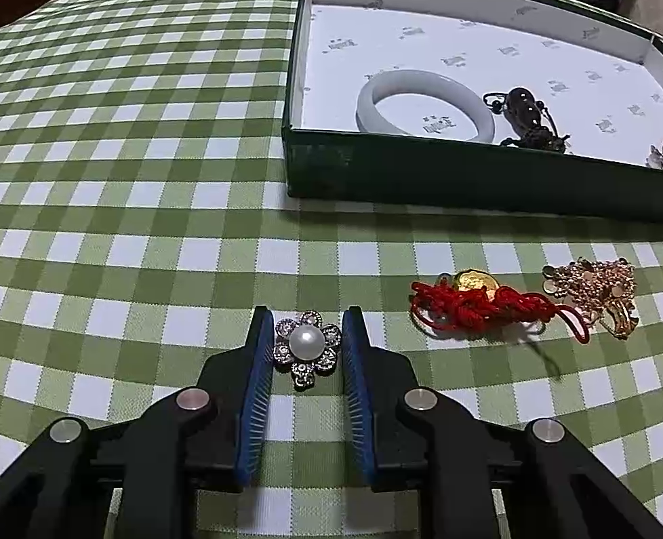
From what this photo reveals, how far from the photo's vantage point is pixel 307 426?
0.12 metres

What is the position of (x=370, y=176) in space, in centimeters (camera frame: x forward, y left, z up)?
(15.1, -1.4, 3.4)

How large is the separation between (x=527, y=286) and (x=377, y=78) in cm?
12.7

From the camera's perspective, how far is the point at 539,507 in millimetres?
54

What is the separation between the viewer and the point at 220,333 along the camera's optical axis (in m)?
0.13

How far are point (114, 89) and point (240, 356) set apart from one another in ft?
0.62

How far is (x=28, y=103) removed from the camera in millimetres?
190

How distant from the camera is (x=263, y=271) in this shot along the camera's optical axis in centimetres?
14.4

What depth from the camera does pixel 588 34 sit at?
27.3 centimetres

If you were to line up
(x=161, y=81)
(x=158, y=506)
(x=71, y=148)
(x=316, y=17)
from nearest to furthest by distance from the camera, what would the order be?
(x=158, y=506)
(x=71, y=148)
(x=161, y=81)
(x=316, y=17)

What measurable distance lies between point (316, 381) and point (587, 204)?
140 mm

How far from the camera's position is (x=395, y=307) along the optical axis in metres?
0.14

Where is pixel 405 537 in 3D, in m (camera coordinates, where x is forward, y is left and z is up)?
(0.100, -0.022, -0.077)

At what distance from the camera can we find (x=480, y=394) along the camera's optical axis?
12.5 cm

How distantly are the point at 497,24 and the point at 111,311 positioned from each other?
0.33 meters

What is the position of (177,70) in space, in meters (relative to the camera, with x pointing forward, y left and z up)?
(0.211, 0.089, 0.114)

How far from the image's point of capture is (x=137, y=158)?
17.0 cm

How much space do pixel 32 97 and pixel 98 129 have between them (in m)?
0.08

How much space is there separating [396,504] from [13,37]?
16.28 inches

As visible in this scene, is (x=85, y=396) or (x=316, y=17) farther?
(x=316, y=17)

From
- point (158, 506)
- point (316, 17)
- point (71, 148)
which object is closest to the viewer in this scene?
point (158, 506)

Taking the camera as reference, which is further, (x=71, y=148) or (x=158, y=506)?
(x=71, y=148)

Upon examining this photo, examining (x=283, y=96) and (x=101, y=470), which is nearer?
(x=101, y=470)
